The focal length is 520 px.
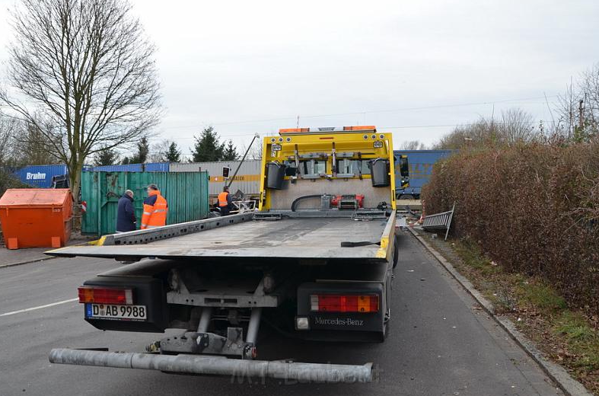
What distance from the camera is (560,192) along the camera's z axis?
21.6 feet

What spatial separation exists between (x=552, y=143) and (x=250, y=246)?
5.51 meters

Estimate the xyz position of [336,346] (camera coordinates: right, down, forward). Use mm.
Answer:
(393, 1599, 5575)

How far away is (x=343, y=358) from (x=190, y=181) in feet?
55.7

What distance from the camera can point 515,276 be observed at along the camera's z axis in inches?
345

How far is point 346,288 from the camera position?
391 centimetres

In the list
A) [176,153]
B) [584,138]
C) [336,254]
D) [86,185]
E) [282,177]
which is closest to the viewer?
[336,254]

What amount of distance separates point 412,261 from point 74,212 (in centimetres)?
1325

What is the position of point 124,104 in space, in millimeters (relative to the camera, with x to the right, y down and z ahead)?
(-7552, -4025, 22445)

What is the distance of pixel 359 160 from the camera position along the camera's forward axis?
9915 mm

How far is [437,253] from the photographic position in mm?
13187

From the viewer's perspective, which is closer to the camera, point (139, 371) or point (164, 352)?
point (164, 352)

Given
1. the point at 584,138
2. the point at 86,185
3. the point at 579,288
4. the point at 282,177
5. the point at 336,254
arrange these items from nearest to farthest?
1. the point at 336,254
2. the point at 579,288
3. the point at 584,138
4. the point at 282,177
5. the point at 86,185

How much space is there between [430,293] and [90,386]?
18.6ft

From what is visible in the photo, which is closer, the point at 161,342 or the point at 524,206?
the point at 161,342

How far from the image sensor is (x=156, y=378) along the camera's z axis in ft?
16.2

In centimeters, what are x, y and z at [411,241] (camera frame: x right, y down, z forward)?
(366, 143, 1691)

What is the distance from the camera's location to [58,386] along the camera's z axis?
4.70 meters

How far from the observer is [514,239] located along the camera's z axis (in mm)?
8779

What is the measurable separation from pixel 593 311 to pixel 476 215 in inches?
232

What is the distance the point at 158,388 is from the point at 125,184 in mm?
14003

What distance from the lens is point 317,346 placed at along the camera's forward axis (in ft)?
18.4

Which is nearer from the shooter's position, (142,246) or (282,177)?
(142,246)
